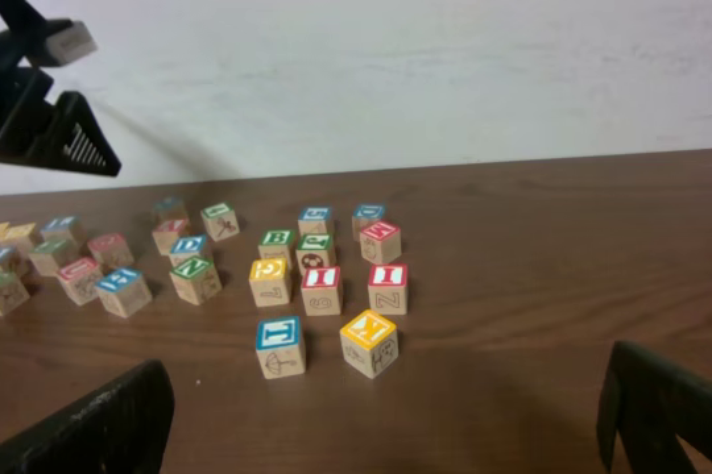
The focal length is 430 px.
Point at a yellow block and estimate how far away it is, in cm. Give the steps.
Pixel: (369, 328)
Opposite edges: (353, 340), (384, 317)
Apparent size = sqrt((384 - 353)^2 + (340 - 317)^2) = 39 px
Physical size: about 2.9 cm
Depth = focal length * physical size / apparent size = 430 * 2.9 / 39 = 32.0 cm
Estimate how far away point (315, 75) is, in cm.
56.0
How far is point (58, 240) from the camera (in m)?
0.45
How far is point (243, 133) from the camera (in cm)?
60.1
